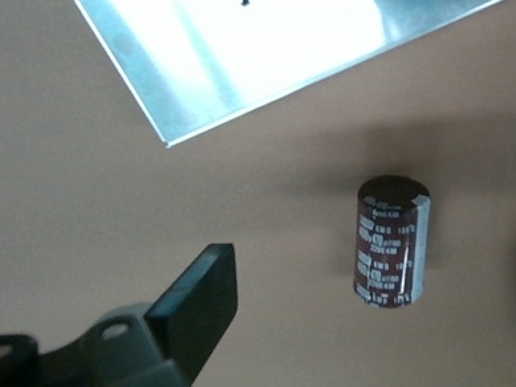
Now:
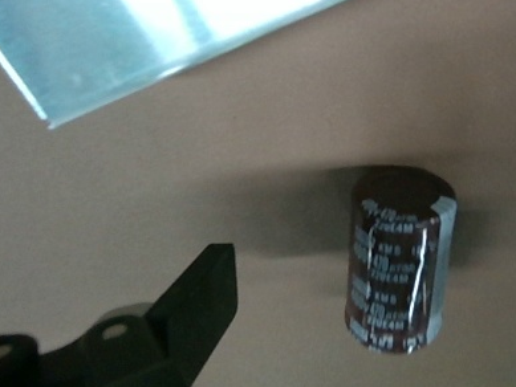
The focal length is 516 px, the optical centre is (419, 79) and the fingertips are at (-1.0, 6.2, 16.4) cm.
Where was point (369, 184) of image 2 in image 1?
[369, 188]
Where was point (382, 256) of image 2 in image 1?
[378, 234]
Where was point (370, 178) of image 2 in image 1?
[370, 184]
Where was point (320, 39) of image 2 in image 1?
[335, 87]
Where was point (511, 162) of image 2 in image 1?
[470, 170]
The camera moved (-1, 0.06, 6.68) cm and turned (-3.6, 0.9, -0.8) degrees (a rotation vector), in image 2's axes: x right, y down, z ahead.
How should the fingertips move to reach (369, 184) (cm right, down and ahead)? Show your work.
Match in image 1: (369, 188)
Lens distortion: small
Corrected for the turn = (369, 188) rotated by (3.6, -0.9, 0.8) degrees = (360, 154)
Shift in y = 154 - 184 = -30 px
Pixels from centre = 154 - 79 = 75 px
Depth = (focal length · move down - pixels from centre · move ahead) / shift = (516 · 0.06 - 75 · 6.68) / (-30) = (30.96 - 501) / (-30) = -470.04 / (-30) = 15.7 cm
Right of the camera = (x - centre x) · depth / focal length = (369 - 419) · 15.7 / 516 = -1.5 cm
Down from the camera = (y - centre y) · depth / focal length = (184 - 79) · 15.7 / 516 = 3.2 cm
Offset = (right, down, depth) - fingertips = (-1.5, 3.2, 15.7) - (-1.0, 6.2, 16.4) = (-0.5, -3.0, -0.7) cm
Between the fingers? no
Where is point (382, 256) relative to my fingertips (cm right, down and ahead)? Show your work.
Match in image 1: (378, 234)
Lens distortion: small
Corrected for the turn = (378, 234) rotated by (3.6, -0.9, 0.8) degrees = (369, 199)
Shift in y = 199 - 256 = -57 px
Pixels from centre = 199 - 79 = 120 px
Depth = (focal length · move down - pixels from centre · move ahead) / shift = (516 · 0.06 - 120 · 6.68) / (-57) = (30.96 - 801.6) / (-57) = -770.64 / (-57) = 13.5 cm
Right of the camera = (x - centre x) · depth / focal length = (382 - 419) · 13.5 / 516 = -1.0 cm
Down from the camera = (y - centre y) · depth / focal length = (256 - 79) · 13.5 / 516 = 4.6 cm
Offset = (right, down, depth) - fingertips = (-1.0, 4.6, 13.5) - (-1.0, 6.2, 16.4) = (0.0, -1.6, -2.9) cm
Between the fingers? no
